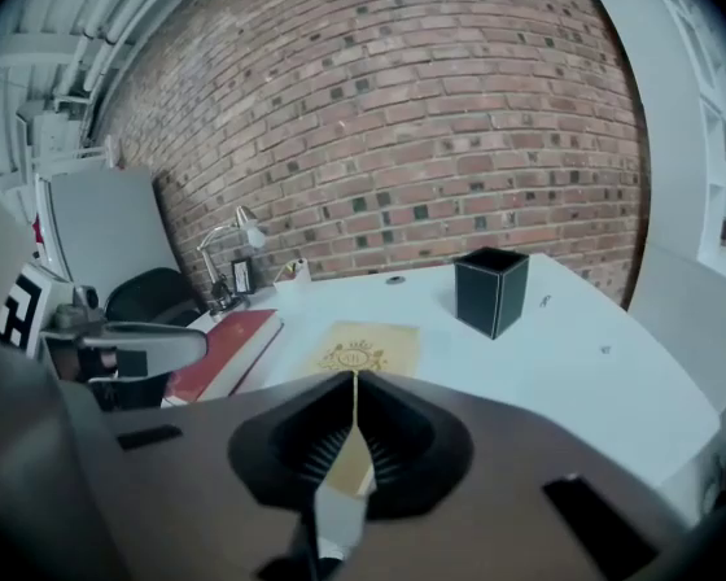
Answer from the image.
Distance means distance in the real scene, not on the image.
What is the Euclidean distance between point (193, 138) and point (370, 354)?
Approx. 102.4 cm.

Camera distance of point (209, 241)?
Approx. 49.7 cm.

What's the range from the camera to point (445, 324)?
Approx. 34.2 cm.

How far back from the lens is point (390, 231)?
Approx. 57.7 cm.

Find out if point (418, 371) is farther than 20 cm from the camera
Yes.

Which one is deeper in the image, point (370, 354) or point (193, 138)?
Point (193, 138).

Estimate the distance from the camera to point (344, 257).
Approx. 64.4 cm.

